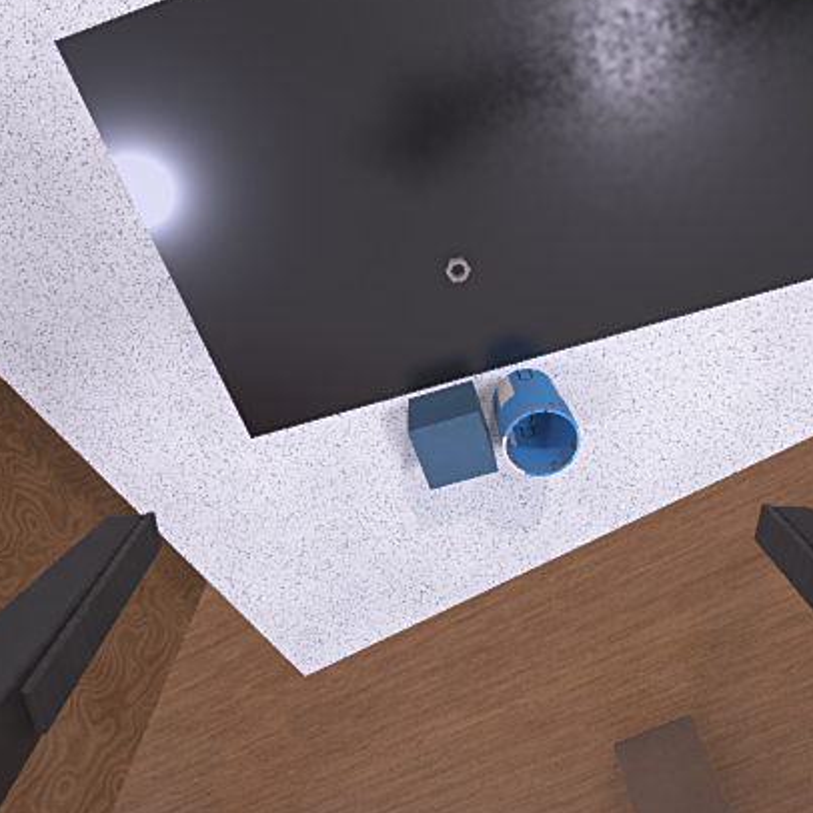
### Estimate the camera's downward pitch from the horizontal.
about 62°

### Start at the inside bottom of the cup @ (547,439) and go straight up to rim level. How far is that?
about 2.2 inches

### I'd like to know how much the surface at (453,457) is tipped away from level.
about 0°

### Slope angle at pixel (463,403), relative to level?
about 90°

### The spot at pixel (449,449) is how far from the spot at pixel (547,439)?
about 2.7 inches

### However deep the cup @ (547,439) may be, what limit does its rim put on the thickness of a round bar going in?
about 1.7 inches

